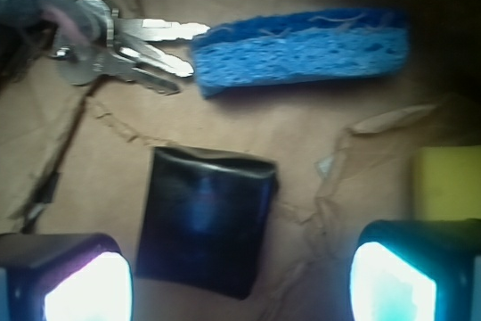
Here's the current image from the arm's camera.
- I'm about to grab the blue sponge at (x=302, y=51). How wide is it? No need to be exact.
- I'd put it at 2 centimetres.
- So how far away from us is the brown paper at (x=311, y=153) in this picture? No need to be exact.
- I'd estimate 11 centimetres.
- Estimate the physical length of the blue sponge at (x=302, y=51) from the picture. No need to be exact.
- About 7 centimetres.
